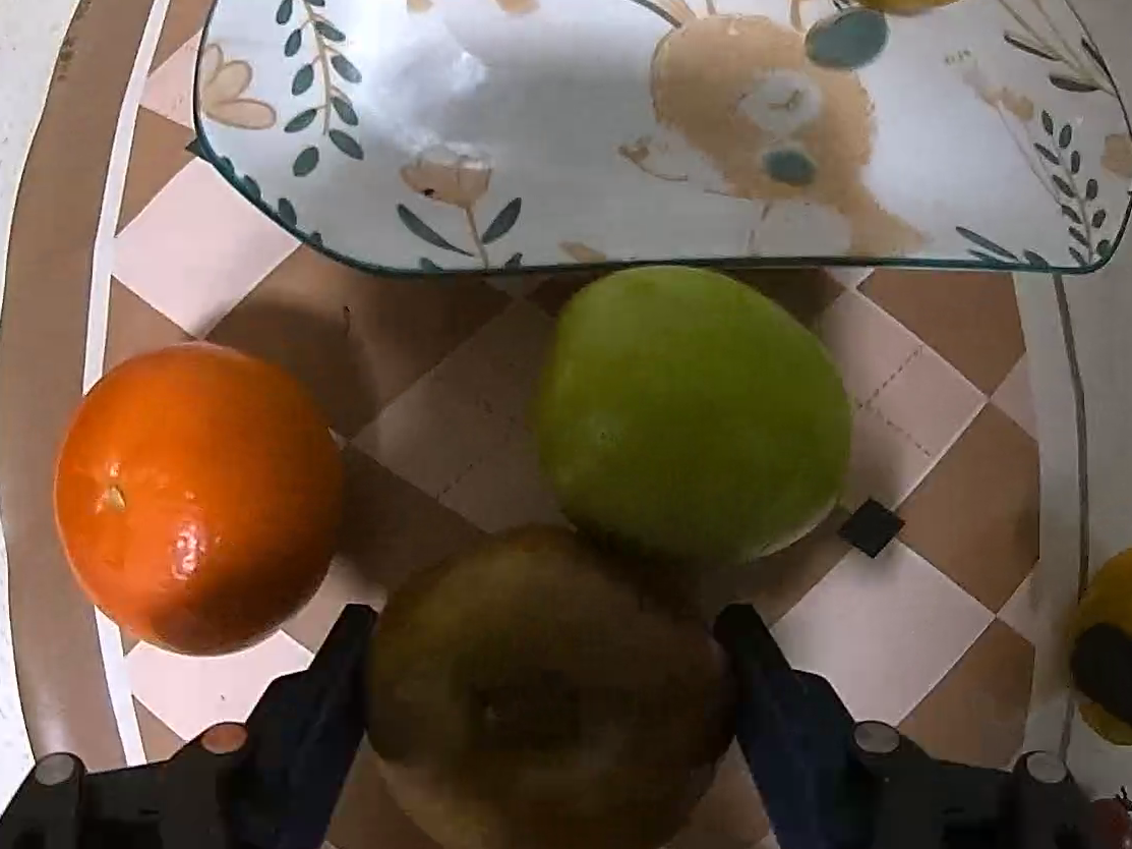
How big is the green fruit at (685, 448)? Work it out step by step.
Real span ≈ 4.6 cm
Edge pixels: (653, 552), (738, 281)
Apparent span = sqrt((738 - 653)^2 + (552 - 281)^2) = 284 px
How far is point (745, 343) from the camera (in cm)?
9.1
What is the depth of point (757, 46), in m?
0.13
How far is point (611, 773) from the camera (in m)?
0.08
